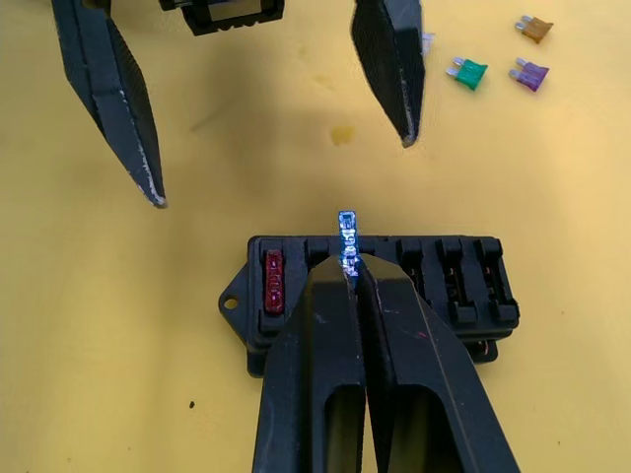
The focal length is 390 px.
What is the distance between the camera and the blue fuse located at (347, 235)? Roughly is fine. 11 centimetres.
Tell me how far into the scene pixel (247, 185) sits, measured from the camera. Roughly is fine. 16 centimetres.
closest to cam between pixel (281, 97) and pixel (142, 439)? Pixel (142, 439).
